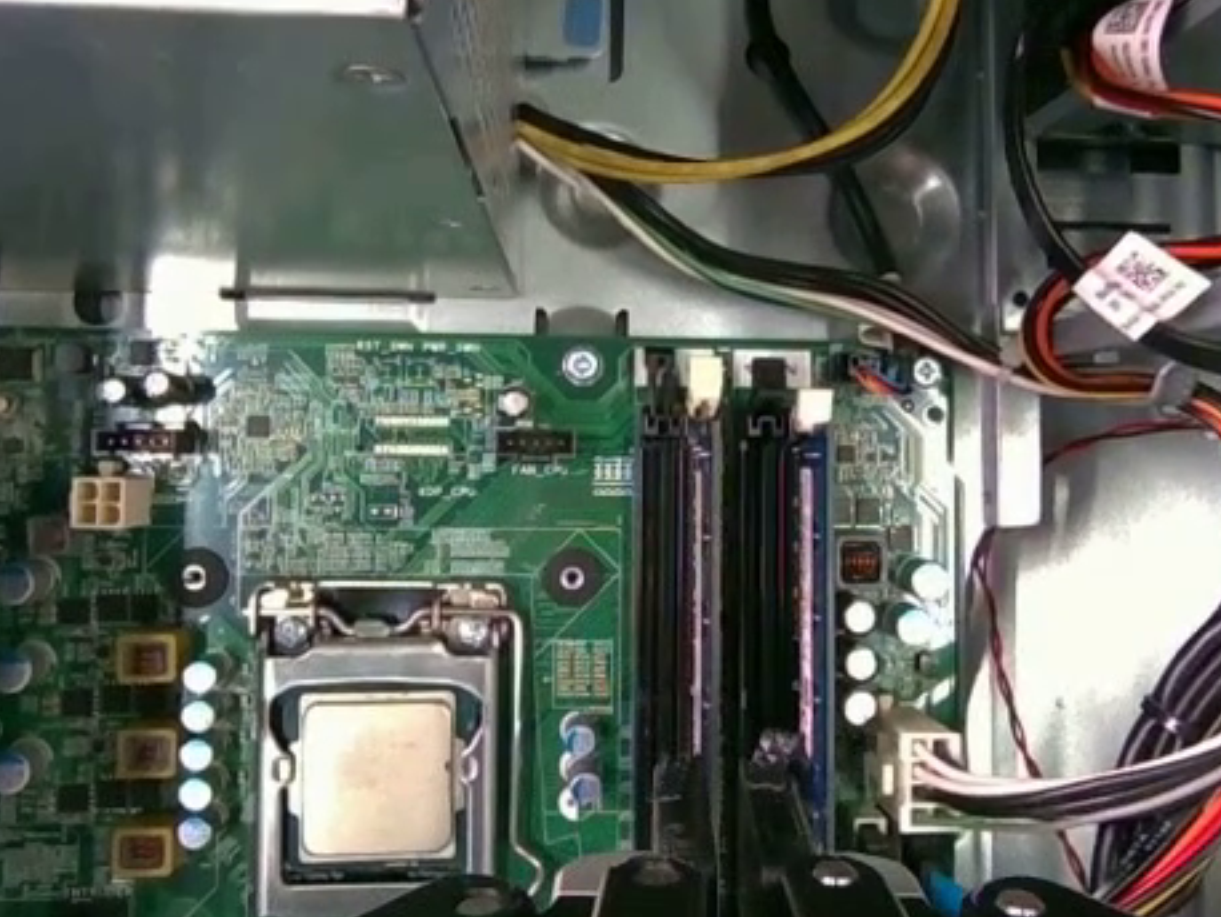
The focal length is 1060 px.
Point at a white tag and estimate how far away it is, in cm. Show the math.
Location: (1134, 283)
Edge pixels: (1108, 254), (1171, 316)
Size in the image = sqrt((1171 - 1108)^2 + (316 - 254)^2) = 88 px
Actual size: about 1.3 cm
Depth = focal length * actual size / size in the image = 1060 * 1.3 / 88 = 15.7 cm
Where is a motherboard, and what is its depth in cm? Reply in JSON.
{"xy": [222, 641], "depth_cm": 20.8}
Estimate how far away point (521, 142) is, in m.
0.208
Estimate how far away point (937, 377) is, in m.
0.222
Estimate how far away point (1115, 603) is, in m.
0.242
